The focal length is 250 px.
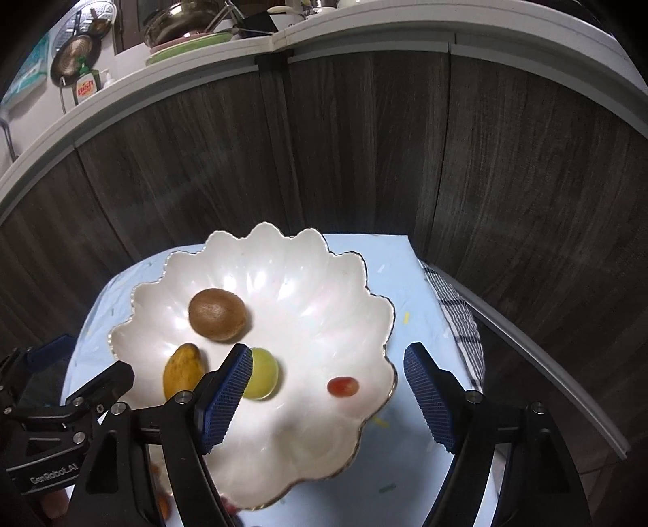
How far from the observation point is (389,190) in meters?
0.363

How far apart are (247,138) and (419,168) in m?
0.363

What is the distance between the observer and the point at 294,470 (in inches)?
5.30

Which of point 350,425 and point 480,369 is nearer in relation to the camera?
point 350,425

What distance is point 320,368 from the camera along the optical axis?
0.733 ft

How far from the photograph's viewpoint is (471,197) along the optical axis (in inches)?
9.93

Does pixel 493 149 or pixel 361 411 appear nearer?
pixel 361 411

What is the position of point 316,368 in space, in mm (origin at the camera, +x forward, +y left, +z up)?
(225, 10, -84)

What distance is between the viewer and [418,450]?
0.163 m

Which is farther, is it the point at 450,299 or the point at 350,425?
the point at 450,299

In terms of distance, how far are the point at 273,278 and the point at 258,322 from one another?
54 millimetres

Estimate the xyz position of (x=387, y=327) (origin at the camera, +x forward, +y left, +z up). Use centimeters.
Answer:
(18.4, -4.6, -3.7)

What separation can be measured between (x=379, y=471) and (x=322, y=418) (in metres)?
0.068

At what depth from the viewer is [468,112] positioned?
0.626ft

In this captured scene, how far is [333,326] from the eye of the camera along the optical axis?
0.243m

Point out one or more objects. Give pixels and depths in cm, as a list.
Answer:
- kiwi [218,313]: 22.3 cm
- green fruit [263,379]: 18.5 cm
- checked cloth [462,320]: 24.6 cm
- white scalloped bowl [308,458]: 14.6 cm
- small red grape tomato [343,386]: 18.6 cm
- mango [181,370]: 19.2 cm

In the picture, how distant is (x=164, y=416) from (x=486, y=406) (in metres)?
0.106

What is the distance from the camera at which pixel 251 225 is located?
58.5 cm
